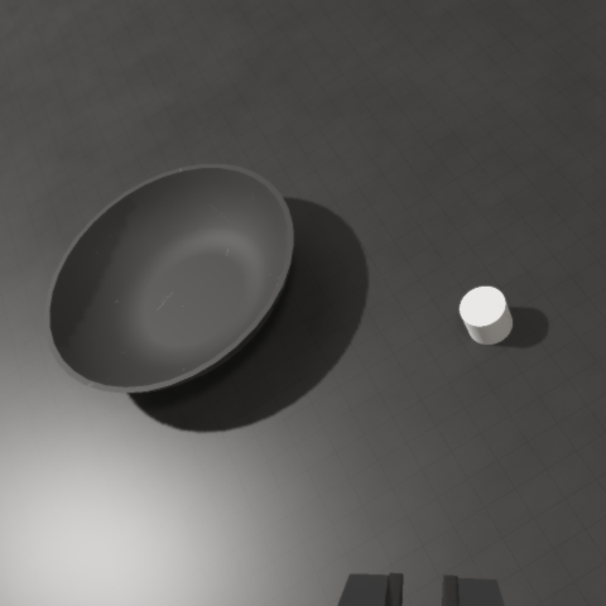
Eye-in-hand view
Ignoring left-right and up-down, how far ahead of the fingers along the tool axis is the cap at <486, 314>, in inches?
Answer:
10.1 inches
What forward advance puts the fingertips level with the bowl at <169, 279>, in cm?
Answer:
34.3 centimeters
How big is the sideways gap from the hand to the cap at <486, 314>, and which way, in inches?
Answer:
right by 1.0 inches
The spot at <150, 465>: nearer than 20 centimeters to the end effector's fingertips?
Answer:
nope
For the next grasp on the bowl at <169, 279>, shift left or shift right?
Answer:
left
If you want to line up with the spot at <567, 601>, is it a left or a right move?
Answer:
right
